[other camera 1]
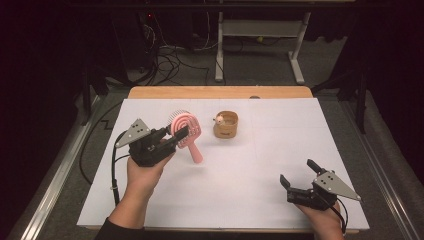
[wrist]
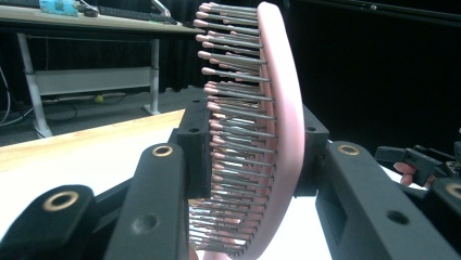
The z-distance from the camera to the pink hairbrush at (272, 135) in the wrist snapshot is 0.08 m.
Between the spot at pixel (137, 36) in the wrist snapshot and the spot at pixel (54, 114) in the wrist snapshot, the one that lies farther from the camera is the spot at pixel (54, 114) in the wrist snapshot.
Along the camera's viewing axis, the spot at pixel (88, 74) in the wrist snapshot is 1.53 m out.
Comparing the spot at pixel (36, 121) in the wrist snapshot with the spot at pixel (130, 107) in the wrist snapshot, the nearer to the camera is the spot at pixel (36, 121) in the wrist snapshot.
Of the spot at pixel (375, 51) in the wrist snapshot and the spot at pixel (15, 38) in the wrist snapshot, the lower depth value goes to the spot at pixel (375, 51) in the wrist snapshot.
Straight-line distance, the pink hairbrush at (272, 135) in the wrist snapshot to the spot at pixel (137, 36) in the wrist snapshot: 1.19 m.
